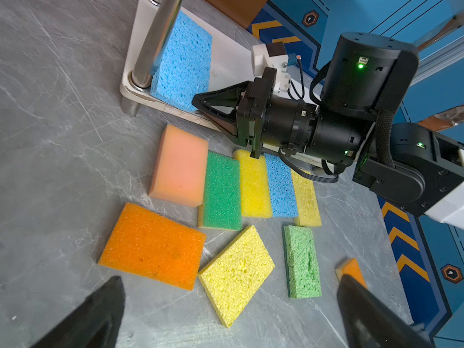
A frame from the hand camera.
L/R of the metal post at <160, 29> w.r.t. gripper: Left.
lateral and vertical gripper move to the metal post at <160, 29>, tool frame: Left by 3 in, up by 4 in.
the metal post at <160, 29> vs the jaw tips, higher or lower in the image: Higher.
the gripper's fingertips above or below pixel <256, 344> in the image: Above.
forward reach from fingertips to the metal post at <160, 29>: 8 in.
